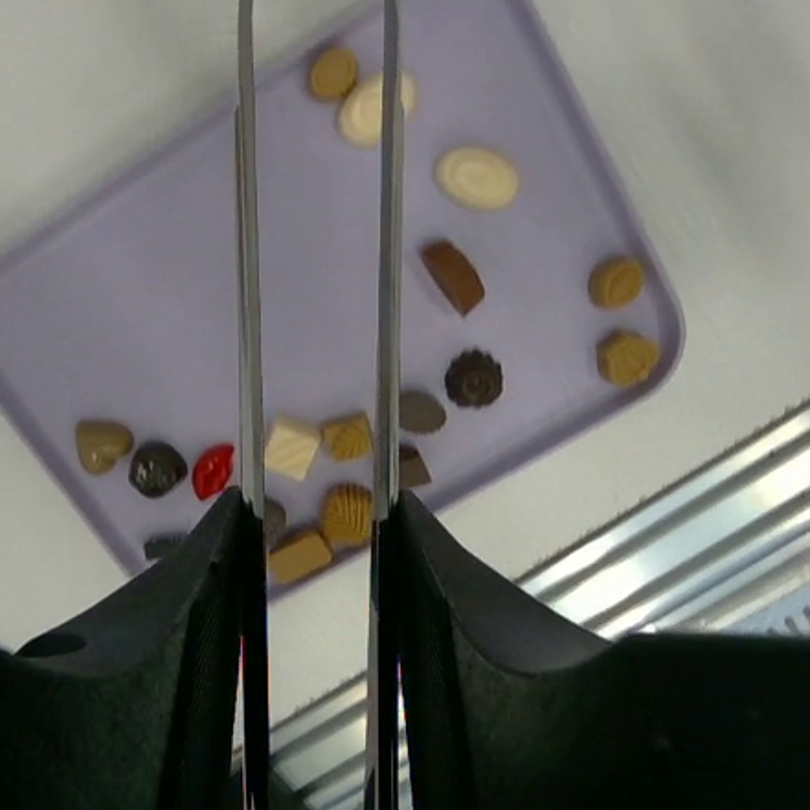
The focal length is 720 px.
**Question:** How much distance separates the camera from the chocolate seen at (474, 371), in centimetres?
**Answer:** Maybe 34.2 centimetres.

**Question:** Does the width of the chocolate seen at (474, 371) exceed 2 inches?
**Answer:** nope

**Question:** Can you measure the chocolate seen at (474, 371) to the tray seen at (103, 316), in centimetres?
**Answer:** Around 18.1 centimetres, point to point.

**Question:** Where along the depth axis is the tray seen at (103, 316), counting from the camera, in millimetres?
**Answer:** The tray seen at (103, 316) sits about 351 millimetres away.

